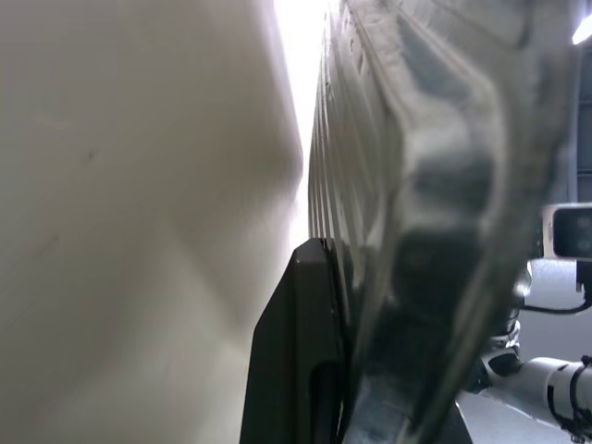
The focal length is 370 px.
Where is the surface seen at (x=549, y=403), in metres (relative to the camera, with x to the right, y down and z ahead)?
(0.235, 0.167, 0.333)

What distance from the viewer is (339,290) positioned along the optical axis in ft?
0.231

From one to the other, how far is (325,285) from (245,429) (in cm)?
2.8

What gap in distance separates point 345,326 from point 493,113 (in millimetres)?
41

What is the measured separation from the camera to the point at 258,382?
0.062m

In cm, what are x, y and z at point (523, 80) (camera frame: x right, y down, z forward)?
(2.8, -1.8, 4.5)

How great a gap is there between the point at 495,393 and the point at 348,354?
400 mm

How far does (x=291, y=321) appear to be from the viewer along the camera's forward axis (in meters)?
0.067

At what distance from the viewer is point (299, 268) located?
0.075 metres

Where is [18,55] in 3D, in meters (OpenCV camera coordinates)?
(-0.047, -0.029, 0.061)

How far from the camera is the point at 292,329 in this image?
2.58 inches

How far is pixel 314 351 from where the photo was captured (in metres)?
0.062

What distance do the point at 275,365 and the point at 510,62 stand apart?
0.058m

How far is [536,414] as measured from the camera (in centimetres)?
34.2

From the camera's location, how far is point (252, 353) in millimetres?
66

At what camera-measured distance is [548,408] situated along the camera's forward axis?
0.334 meters
